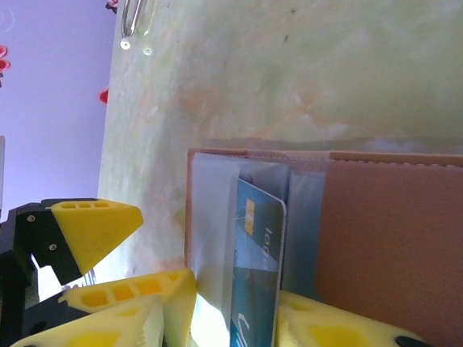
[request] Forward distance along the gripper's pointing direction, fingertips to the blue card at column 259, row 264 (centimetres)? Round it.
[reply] 1 centimetre
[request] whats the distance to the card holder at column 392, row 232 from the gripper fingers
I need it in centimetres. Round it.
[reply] 5 centimetres
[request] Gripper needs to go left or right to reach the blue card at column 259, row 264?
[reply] Right
